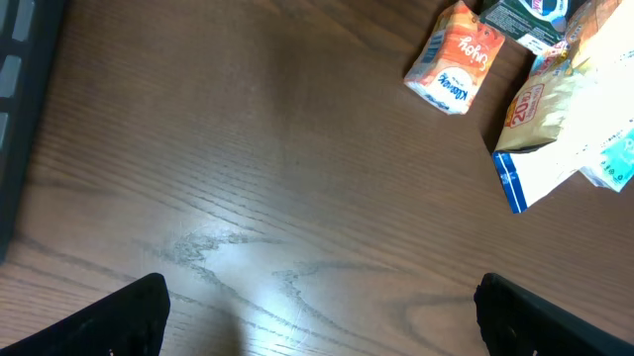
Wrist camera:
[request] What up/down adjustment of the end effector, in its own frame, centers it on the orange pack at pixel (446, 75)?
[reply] 3.5 cm up
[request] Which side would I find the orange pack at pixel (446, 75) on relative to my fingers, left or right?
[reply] right
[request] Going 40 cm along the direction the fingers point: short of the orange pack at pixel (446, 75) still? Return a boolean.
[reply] false
